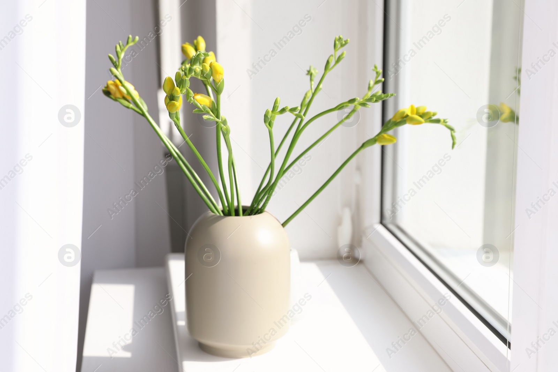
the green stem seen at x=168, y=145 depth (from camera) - 98.1 centimetres
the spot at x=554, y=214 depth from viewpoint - 75.0 centimetres
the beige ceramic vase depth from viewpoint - 94.8 centimetres
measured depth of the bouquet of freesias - 94.8 centimetres
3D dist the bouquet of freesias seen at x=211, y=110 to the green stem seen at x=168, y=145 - 8.0 centimetres
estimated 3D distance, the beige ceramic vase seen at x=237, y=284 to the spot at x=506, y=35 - 45.4 centimetres
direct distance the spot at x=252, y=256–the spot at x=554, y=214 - 37.0 centimetres
